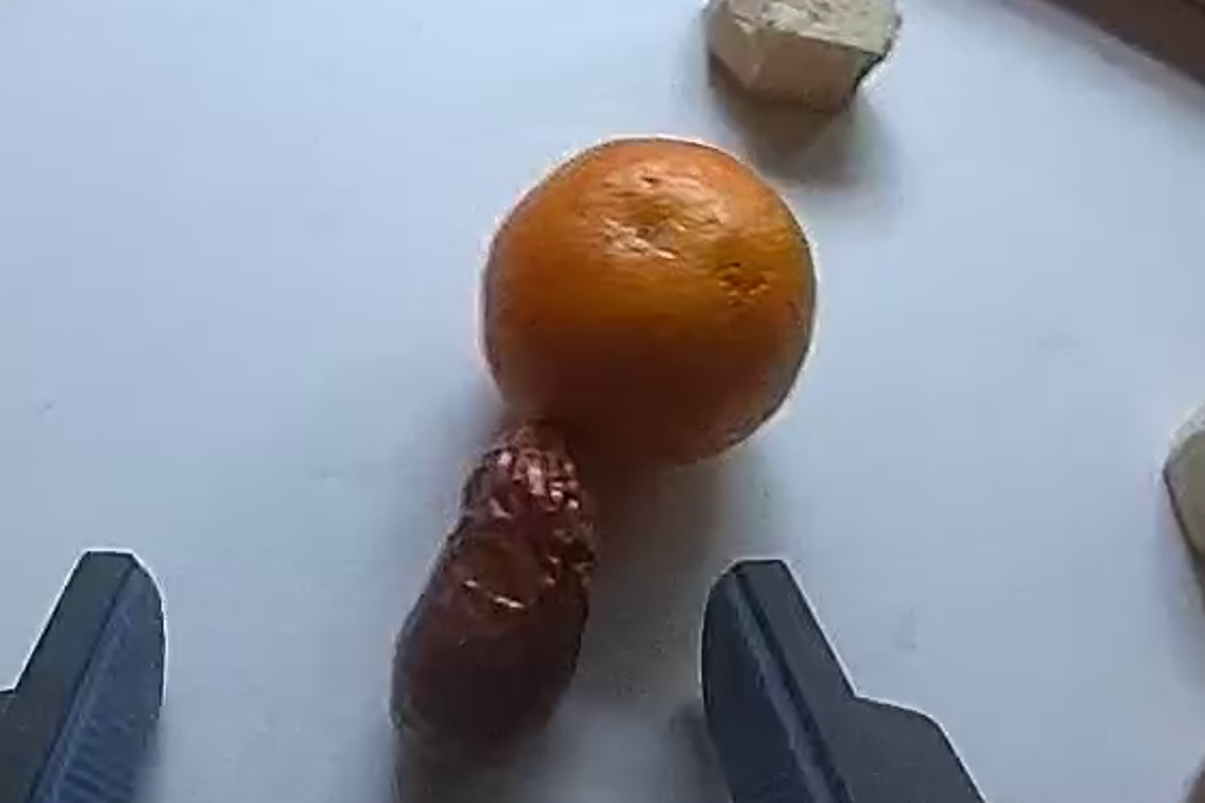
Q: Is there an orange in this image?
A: yes
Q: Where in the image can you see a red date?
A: (498, 582)
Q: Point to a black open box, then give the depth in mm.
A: not in frame
